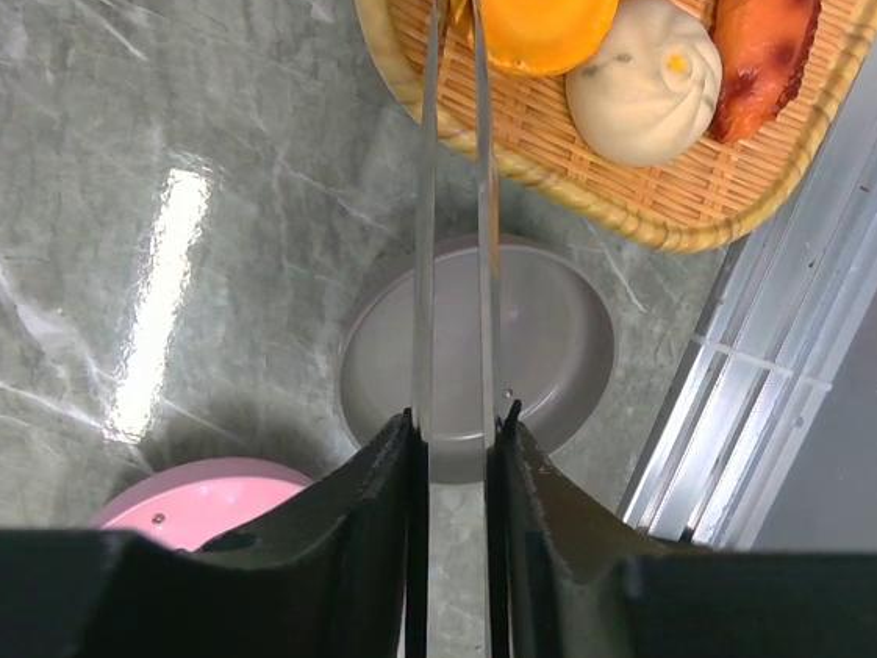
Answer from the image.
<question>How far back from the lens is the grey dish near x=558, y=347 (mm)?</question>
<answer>about 270mm</answer>
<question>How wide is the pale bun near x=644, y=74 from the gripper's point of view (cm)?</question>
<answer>about 4.8cm</answer>
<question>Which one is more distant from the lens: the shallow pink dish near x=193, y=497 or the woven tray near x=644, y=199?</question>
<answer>the woven tray</answer>
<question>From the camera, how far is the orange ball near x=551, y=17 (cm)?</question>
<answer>about 20.0cm</answer>
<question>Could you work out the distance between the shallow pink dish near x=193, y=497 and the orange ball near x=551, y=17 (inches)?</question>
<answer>about 8.1in</answer>
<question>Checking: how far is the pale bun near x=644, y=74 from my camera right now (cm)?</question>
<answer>about 20.9cm</answer>
